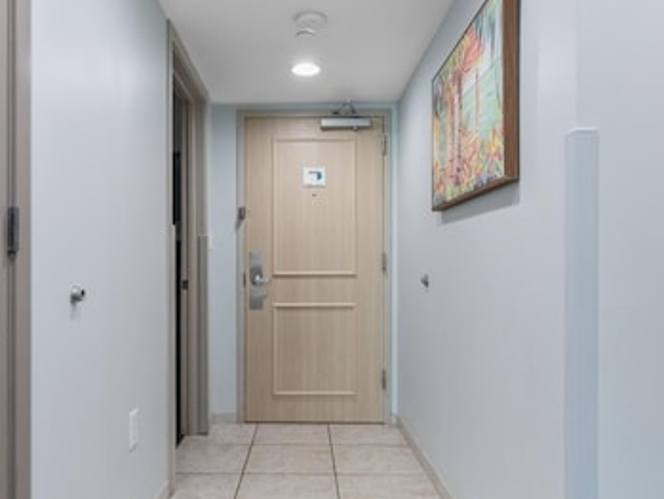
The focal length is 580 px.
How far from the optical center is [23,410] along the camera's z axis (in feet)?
3.96

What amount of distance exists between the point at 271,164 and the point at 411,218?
1.07 m

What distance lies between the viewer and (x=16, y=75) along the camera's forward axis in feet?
3.95

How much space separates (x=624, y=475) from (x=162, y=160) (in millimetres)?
2005

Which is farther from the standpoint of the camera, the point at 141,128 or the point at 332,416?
the point at 332,416

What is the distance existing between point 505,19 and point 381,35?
1.17 m

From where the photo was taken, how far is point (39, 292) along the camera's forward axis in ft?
4.26

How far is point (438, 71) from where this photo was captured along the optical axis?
2.65 meters

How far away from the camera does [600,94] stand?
4.58 ft

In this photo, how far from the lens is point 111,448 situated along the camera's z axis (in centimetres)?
178

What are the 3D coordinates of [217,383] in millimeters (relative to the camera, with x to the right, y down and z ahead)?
(-792, 918, 3872)

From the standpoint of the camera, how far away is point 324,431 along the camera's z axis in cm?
373

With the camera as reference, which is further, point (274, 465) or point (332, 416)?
point (332, 416)

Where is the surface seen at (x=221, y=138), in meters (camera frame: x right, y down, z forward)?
(-0.76, -0.76, 3.89)

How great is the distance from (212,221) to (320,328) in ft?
3.38

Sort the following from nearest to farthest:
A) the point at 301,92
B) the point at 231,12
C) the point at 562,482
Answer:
the point at 562,482 → the point at 231,12 → the point at 301,92

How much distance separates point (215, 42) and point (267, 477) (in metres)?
2.17

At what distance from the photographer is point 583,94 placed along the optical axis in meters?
1.40

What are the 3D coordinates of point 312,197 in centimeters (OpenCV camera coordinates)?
(-14, -35, 392)

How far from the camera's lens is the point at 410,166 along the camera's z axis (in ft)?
11.5

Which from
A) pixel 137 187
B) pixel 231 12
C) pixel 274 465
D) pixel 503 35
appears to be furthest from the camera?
pixel 274 465

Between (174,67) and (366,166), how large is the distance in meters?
1.51

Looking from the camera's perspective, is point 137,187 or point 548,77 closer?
point 548,77
